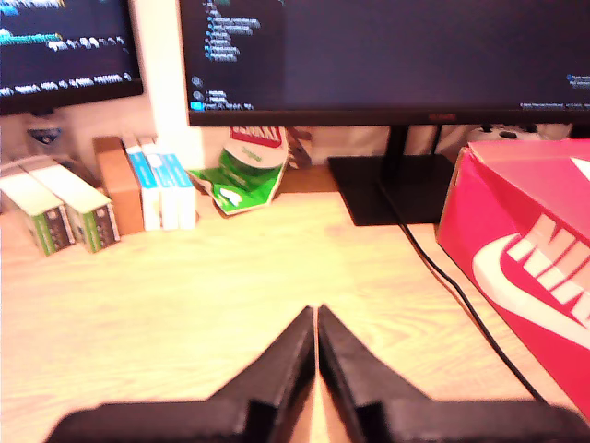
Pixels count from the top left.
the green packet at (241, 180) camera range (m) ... 0.546
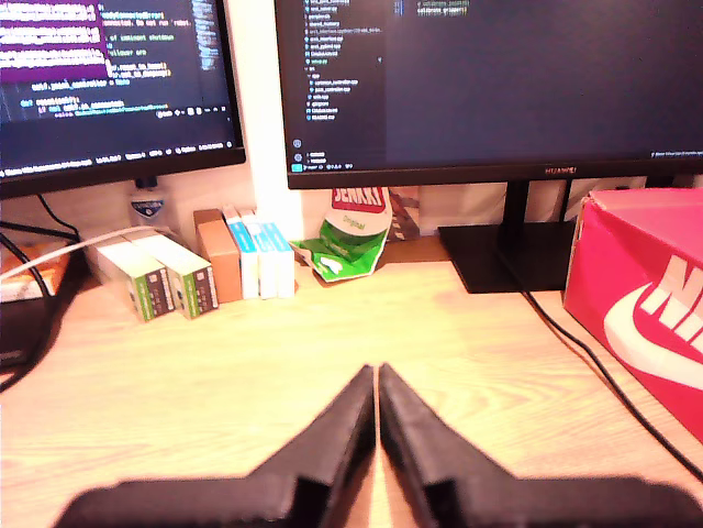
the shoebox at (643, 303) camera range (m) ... 0.378
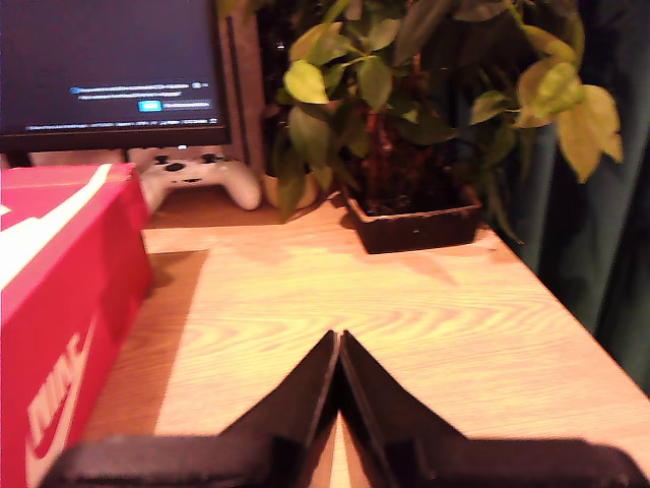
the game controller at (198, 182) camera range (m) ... 0.553
